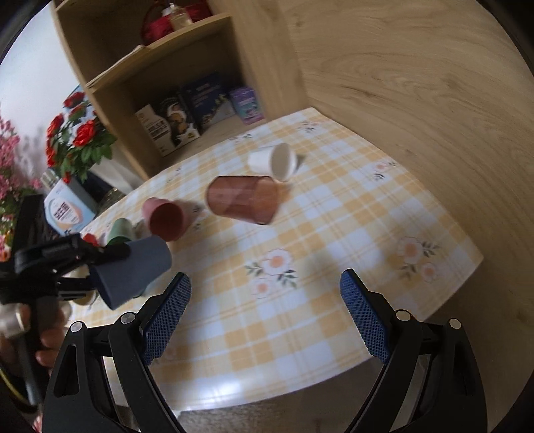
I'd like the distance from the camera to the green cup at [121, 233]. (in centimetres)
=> About 31.3 cm
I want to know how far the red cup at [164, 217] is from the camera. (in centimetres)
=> About 36.5 cm
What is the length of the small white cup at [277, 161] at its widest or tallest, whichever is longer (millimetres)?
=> About 83 mm
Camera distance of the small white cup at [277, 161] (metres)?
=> About 0.328 m
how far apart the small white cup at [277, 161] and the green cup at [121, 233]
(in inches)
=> About 12.1 in
